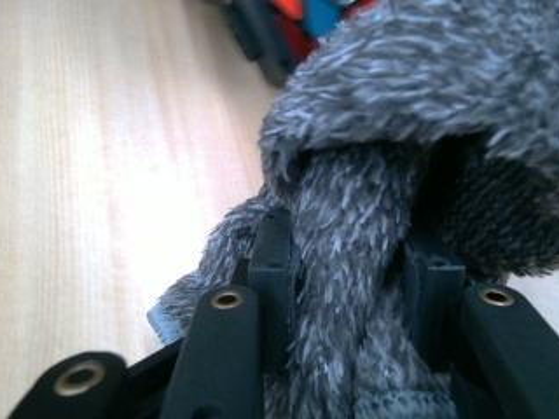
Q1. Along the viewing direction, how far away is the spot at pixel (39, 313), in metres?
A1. 0.136 metres

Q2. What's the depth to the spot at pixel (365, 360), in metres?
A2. 0.072 metres

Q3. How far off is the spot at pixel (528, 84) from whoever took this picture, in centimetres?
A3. 6.0 centimetres

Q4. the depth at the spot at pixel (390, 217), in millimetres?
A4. 73 millimetres

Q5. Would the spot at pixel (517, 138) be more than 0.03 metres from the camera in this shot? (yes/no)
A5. Yes

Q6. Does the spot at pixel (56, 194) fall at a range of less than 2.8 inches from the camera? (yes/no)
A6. No

